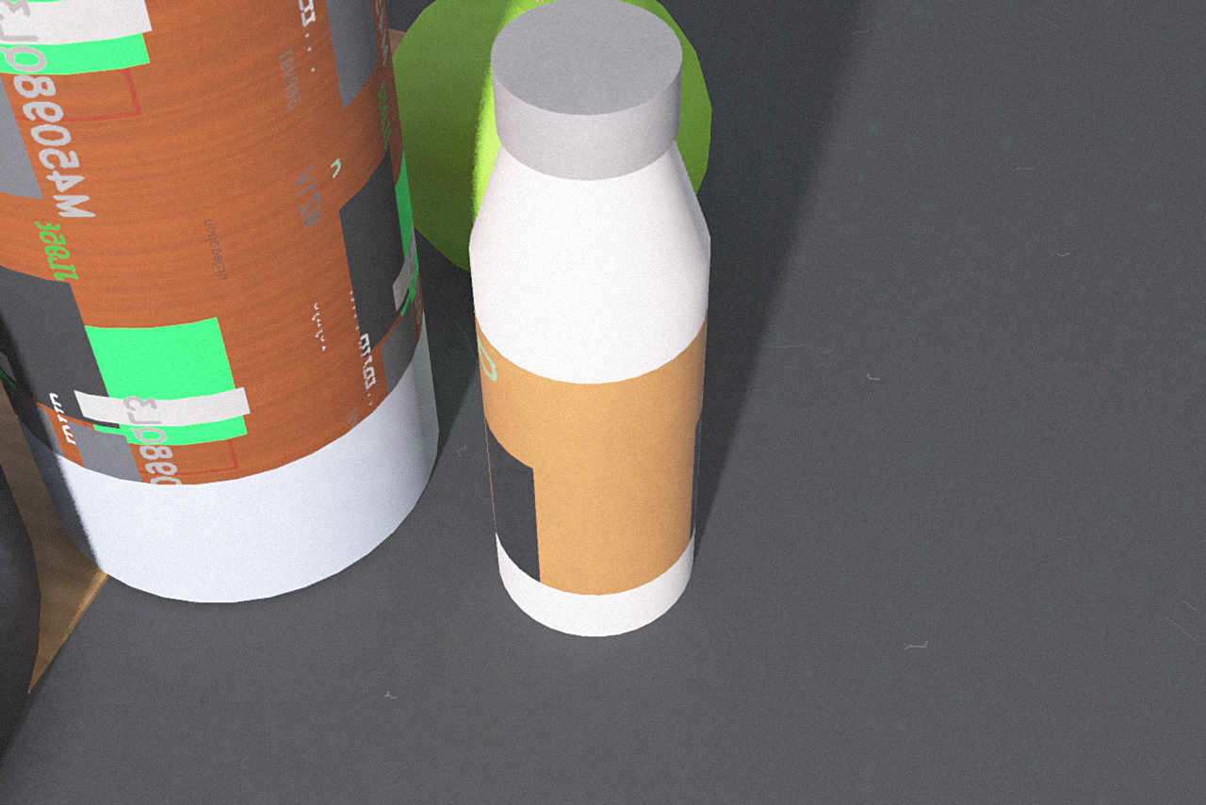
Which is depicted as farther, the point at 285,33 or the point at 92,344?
the point at 92,344

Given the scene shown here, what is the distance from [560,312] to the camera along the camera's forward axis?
275 millimetres

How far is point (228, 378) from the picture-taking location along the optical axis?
300mm

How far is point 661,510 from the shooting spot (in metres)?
0.320

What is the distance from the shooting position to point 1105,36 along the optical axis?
1.572ft

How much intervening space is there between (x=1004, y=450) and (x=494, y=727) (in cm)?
13.4

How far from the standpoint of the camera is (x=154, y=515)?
12.92 inches

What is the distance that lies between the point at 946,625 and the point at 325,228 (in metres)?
0.154

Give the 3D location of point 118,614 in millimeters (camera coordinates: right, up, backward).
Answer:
(-102, -45, -350)

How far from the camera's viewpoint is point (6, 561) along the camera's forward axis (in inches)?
12.75

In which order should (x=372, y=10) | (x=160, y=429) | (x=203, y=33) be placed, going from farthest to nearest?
(x=160, y=429)
(x=372, y=10)
(x=203, y=33)

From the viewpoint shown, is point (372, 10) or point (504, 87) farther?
point (372, 10)

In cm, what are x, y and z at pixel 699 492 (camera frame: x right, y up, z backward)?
(2.2, -2.0, -37.0)

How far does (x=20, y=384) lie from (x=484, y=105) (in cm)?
11.4

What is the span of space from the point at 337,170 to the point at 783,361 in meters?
0.145

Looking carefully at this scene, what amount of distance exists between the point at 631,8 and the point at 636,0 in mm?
115

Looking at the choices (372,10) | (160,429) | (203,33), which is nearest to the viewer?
(203,33)

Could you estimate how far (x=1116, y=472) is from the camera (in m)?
0.373

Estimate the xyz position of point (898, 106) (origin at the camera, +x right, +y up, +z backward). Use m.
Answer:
(0.082, 0.082, -0.459)

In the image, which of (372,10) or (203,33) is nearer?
(203,33)

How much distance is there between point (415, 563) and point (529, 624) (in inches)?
1.16

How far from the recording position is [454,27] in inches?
14.55

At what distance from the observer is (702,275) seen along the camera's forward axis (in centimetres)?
28.4
